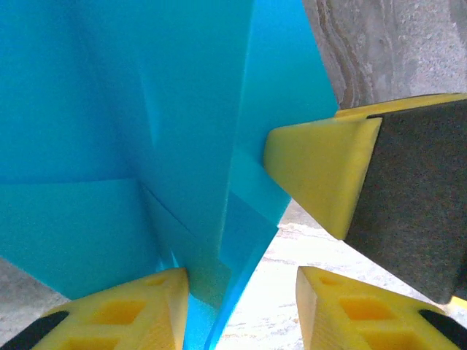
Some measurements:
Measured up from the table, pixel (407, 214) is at 6.3 cm.
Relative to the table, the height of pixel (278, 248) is 0.0 cm.
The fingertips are 2.9 cm off the table.
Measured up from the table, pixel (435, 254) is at 7.1 cm.
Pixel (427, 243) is 6.9 cm above the table.
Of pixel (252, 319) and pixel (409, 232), pixel (409, 232) is higher.
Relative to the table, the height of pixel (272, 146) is 1.6 cm.
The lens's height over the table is 9.6 cm.
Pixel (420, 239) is 6.7 cm above the table.
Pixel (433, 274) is 7.1 cm above the table.
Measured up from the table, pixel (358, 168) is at 5.1 cm.
